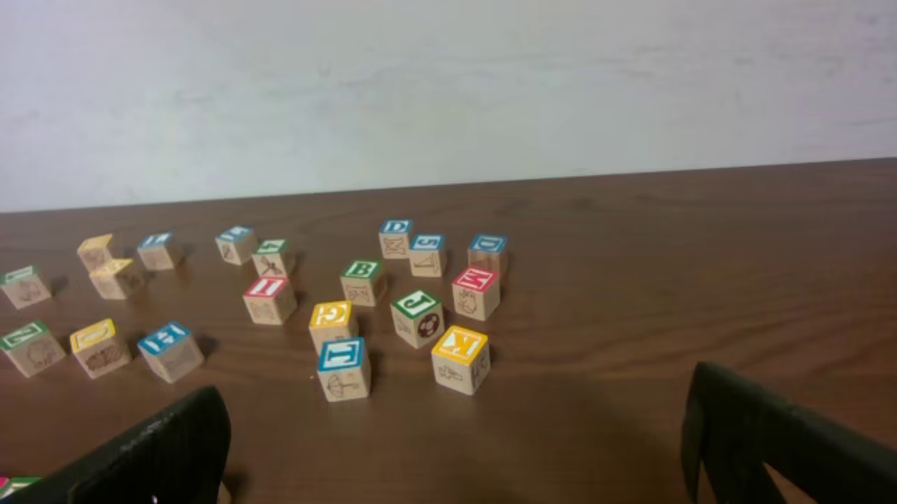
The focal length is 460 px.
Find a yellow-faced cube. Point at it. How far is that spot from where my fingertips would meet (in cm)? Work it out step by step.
Where the fingertips would meet: at (443, 416), depth ≈ 9.5 cm
Yellow-faced cube: at (101, 350), depth ≈ 35.9 cm
Forward = object depth - fingertip depth = 35.9 - 9.5 = 26.4 cm
Right of the fingertips ≈ -27.3 cm
Down from the fingertips ≈ 4.6 cm
Distance = sqrt(forward^2 + right^2 + down^2) = sqrt(26.4^2 + (-27.3)^2 + 4.6^2) = 38.3 cm
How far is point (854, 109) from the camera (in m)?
0.539
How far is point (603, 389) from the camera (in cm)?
30.2
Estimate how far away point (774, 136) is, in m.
0.561
